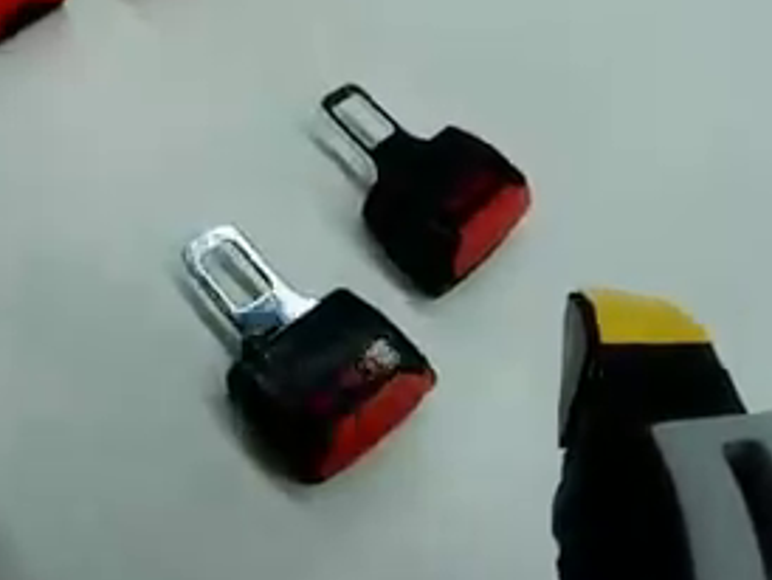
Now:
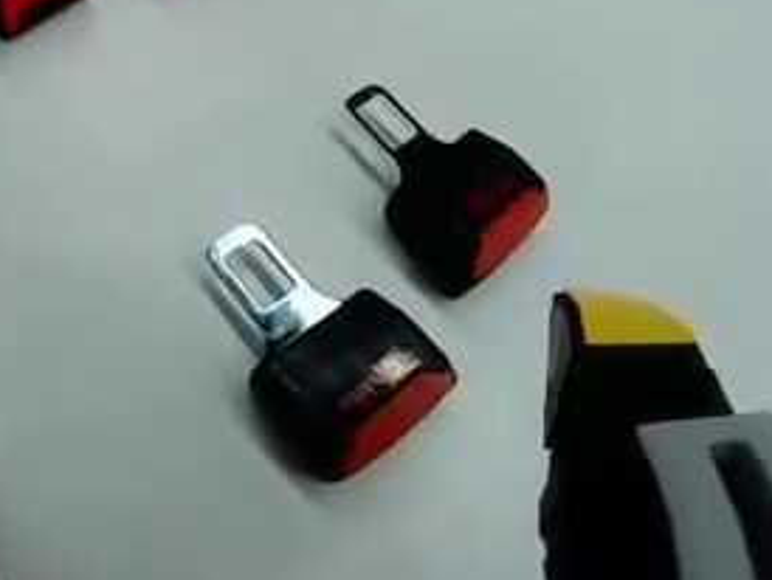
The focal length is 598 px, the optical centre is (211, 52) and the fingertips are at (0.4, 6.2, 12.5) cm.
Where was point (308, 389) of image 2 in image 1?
[285, 391]
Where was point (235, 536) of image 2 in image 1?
[217, 539]
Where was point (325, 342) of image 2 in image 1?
[302, 342]
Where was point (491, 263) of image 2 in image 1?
[472, 261]
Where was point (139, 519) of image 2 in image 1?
[121, 522]
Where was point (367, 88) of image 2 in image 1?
[344, 87]
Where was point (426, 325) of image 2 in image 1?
[404, 324]
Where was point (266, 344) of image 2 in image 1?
[242, 345]
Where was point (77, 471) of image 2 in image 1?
[60, 473]
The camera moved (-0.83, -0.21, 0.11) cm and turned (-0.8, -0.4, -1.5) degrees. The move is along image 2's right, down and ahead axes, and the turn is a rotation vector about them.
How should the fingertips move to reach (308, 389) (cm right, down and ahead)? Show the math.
Same point in image 1: (285, 391)
Lens distortion: too large to triangulate
Depth ≈ 15.1 cm
Right of the camera ≈ 2.8 cm
Down from the camera ≈ 9.7 cm
From the fingertips = (right, down, depth) - fingertips = (2.8, 9.7, 15.1) - (0.4, 6.2, 12.5) = (2.4, 3.5, 2.6) cm
Between the fingers? no
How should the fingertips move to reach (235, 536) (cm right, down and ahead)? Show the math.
Same point in image 1: (217, 539)
Lens distortion: too large to triangulate
Depth ≈ 13.5 cm
Right of the camera ≈ 0.7 cm
Down from the camera ≈ 14.5 cm
From the fingertips = (right, down, depth) - fingertips = (0.7, 14.5, 13.5) - (0.4, 6.2, 12.5) = (0.3, 8.3, 1.0) cm
Between the fingers? no
